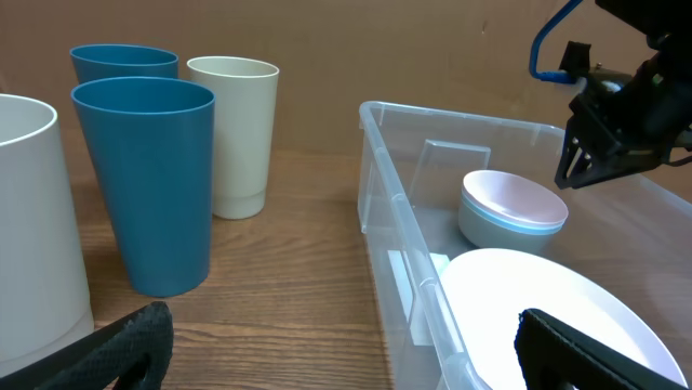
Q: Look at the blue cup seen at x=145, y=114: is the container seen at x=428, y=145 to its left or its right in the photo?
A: Right
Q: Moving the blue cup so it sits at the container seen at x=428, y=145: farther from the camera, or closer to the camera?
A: Farther
